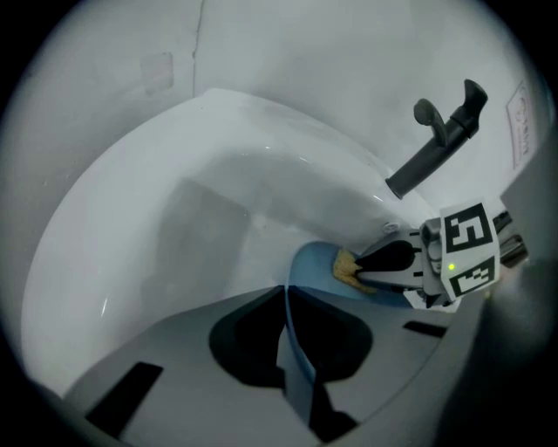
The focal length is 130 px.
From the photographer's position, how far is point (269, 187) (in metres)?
0.16

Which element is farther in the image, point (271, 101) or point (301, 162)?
point (271, 101)

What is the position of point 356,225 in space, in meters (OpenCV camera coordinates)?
(0.121, 0.005, 0.194)

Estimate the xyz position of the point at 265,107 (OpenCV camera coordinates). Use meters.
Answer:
(-0.022, -0.170, 0.157)

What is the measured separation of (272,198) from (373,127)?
0.23 metres

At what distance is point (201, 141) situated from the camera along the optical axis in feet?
0.33

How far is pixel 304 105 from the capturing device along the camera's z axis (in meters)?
0.17

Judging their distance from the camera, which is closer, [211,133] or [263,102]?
[211,133]

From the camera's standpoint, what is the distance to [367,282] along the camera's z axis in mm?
168

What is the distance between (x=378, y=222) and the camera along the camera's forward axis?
0.18 metres

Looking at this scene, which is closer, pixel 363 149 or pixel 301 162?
pixel 301 162

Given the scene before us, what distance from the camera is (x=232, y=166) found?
12.0 cm

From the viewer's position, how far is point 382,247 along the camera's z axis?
0.585ft

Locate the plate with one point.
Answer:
(296, 348)

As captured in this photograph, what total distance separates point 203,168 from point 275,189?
9.0 cm

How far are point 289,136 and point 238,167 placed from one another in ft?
0.25

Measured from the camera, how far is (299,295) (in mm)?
85

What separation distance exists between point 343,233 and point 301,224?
0.07 m
